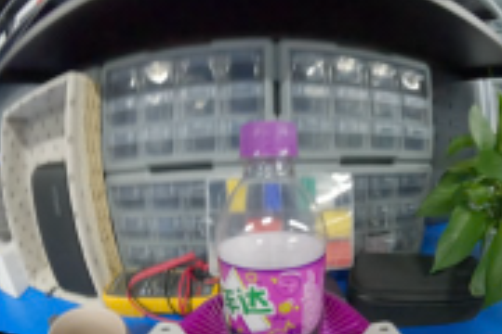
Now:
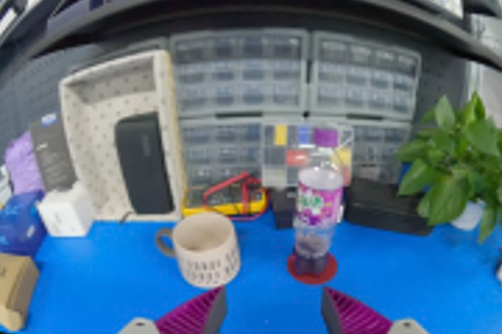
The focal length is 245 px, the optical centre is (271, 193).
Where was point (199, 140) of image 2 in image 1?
[133, 204]
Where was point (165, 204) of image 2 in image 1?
[86, 284]
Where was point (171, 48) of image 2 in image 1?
[102, 79]
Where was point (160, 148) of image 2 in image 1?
[69, 207]
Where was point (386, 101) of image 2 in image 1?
[395, 134]
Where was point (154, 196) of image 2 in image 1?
[73, 270]
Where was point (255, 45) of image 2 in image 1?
[200, 66]
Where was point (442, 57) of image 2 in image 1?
[448, 82]
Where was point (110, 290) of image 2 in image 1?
out of view
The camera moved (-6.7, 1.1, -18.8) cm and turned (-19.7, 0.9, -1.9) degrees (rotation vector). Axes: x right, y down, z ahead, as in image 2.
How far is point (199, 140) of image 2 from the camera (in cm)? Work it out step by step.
In image 1: (133, 204)
Lens distortion: too large to triangulate
Depth by eye ≈ 50.9 cm
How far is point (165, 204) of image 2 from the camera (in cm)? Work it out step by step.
In image 1: (86, 284)
Lens distortion: too large to triangulate
Depth by eye ≈ 48.8 cm
